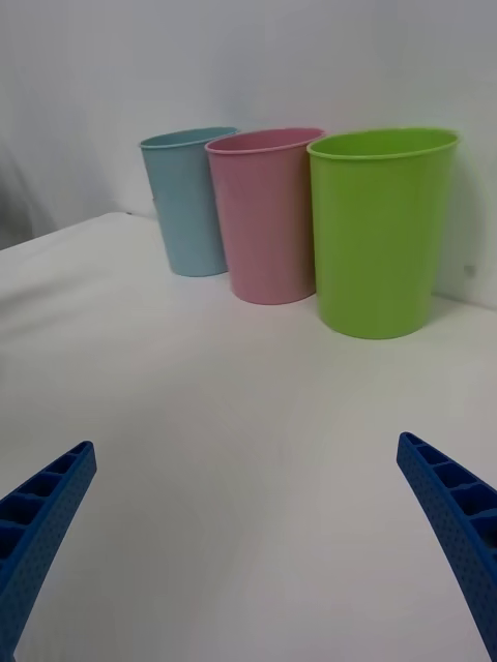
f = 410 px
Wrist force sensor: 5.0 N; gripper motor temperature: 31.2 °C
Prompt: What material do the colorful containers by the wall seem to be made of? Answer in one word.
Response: Plastic

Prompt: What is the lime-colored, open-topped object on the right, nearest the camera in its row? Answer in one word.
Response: Bin

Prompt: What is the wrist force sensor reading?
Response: The wrist force sensor reads 5.0 N.

Prompt: Depth reading at the pink bin at (266, 216)? Roughly is fine. Use a full sentence.
Response: By my estimate, the pink bin at (266, 216) is 54 centimetres from the camera.

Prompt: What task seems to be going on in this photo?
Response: The gripper seems to be approaching or working near a row of colorful bins, perhaps to sort items into them.

Prompt: Of the spot at (317, 340) and the spot at (319, 388), which one is farther from the camera? Use a full sentence.
Response: From the camera's viewpoint, the farther of the spot at (319, 388) and the spot at (317, 340) is the spot at (317, 340).

Prompt: Depth to the spot at (386, 572), please. Roughly is fine. Use a full sentence.
Response: The estimated depth of the spot at (386, 572) from the camera is 29 centimetres.

